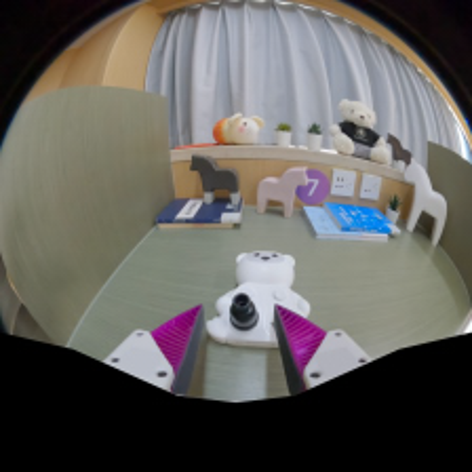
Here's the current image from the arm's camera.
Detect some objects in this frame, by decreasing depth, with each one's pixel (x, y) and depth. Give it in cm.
small potted plant: [283, 131], 57.6 cm
purple round sign: [317, 188], 53.3 cm
orange and white plush toy: [237, 129], 52.5 cm
small potted plant: [315, 133], 52.5 cm
dark blue book: [184, 211], 50.5 cm
black wooden horse: [213, 178], 49.6 cm
white teddy bear: [355, 135], 48.7 cm
pink wooden horse: [283, 190], 48.7 cm
bright blue book: [348, 218], 45.7 cm
light blue book: [323, 226], 44.2 cm
white bear figurine: [266, 279], 24.1 cm

